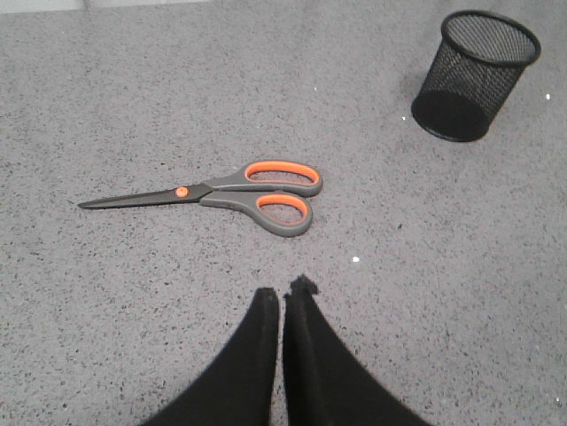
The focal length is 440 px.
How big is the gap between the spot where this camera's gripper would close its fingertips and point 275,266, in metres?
0.221

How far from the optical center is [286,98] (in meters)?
0.464

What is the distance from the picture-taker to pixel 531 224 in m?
0.390

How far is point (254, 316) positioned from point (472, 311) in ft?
0.937

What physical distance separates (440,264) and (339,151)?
140mm

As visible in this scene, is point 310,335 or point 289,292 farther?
point 289,292

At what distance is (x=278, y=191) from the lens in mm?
370

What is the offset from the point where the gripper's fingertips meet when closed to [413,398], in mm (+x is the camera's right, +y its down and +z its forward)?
(85, 99, 171)

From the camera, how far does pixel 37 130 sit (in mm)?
397

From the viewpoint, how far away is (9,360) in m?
0.275

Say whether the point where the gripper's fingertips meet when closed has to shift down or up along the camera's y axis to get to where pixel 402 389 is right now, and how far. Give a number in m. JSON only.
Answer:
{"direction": "down", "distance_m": 0.095}

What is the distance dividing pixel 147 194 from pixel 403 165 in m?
0.236

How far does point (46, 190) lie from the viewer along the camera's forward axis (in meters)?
0.357

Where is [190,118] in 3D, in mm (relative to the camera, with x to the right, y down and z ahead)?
(-92, -75, 429)

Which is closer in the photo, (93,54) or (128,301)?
(128,301)

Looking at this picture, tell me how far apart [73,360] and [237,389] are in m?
0.255

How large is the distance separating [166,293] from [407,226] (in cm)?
20.4

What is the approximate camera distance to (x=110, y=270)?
1.048 feet

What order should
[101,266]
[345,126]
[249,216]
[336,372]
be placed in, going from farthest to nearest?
[345,126]
[249,216]
[101,266]
[336,372]

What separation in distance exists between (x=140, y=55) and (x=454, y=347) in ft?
1.364

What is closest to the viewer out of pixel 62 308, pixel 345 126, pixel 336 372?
pixel 336 372

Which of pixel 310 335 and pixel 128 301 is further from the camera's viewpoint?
pixel 128 301

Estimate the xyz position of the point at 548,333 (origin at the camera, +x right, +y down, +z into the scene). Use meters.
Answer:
(0.196, 0.102, 0.326)

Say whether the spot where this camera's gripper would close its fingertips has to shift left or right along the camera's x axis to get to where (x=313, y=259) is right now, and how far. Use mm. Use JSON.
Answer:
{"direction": "right", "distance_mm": 23}

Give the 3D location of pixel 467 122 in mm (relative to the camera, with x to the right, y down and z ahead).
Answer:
(178, -71, 428)

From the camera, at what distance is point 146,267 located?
32.4 centimetres

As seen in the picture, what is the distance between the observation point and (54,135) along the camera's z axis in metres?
0.395
